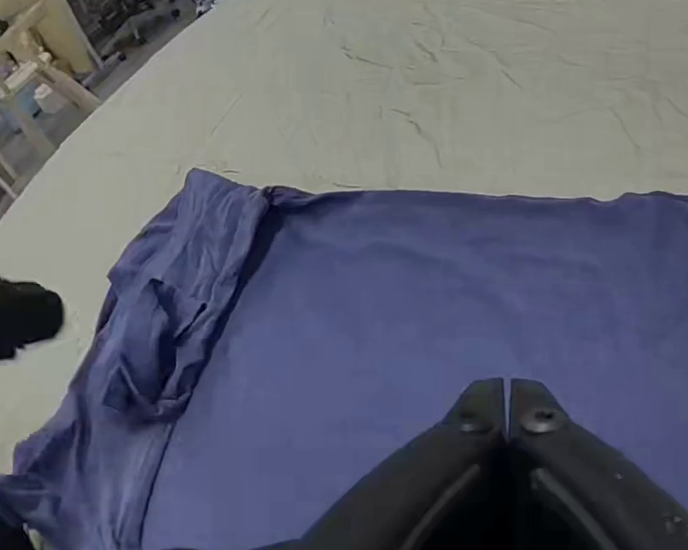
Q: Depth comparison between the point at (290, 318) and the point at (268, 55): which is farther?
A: point at (268, 55)
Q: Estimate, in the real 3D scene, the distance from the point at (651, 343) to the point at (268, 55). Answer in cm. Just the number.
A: 68.8
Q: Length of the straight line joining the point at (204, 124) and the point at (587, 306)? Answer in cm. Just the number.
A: 56.5
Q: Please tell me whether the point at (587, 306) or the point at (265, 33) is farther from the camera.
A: point at (265, 33)
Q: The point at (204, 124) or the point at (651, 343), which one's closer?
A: point at (651, 343)
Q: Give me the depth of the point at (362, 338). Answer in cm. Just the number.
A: 34.5
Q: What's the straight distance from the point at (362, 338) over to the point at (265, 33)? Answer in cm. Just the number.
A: 66.2
